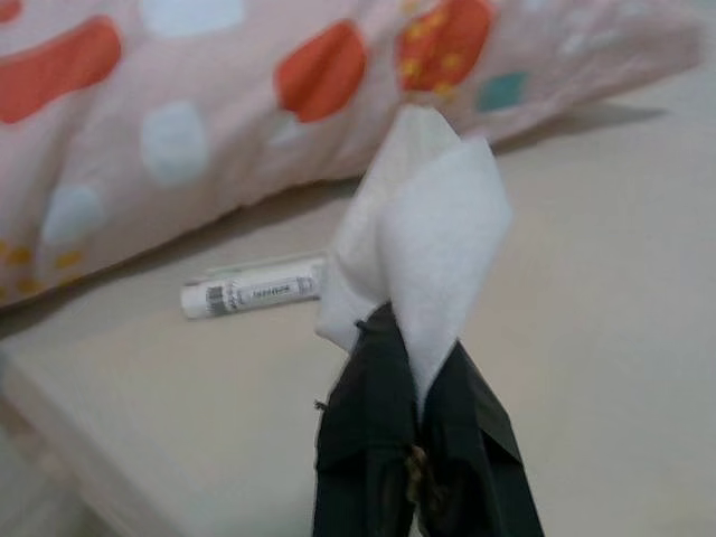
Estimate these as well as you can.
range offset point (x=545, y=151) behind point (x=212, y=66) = 4.4 inches.
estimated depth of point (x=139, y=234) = 10.6 inches.
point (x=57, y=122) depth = 8.5 inches.
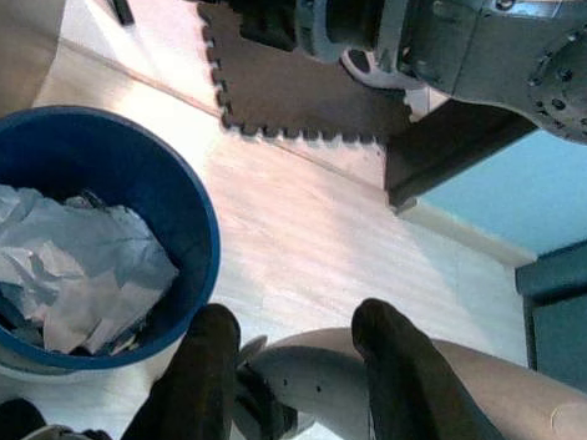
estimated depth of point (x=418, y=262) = 42.5 inches.
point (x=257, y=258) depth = 34.3 inches.
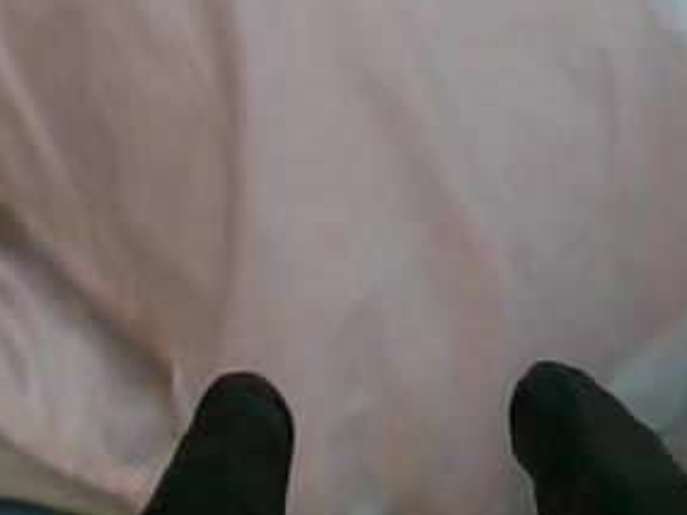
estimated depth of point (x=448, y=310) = 7.7 inches.
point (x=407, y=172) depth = 7.5 inches.
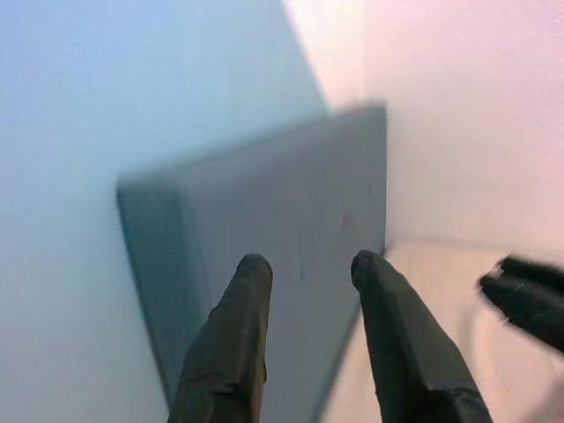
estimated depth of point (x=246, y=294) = 3.2 inches.
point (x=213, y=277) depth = 13.9 inches.
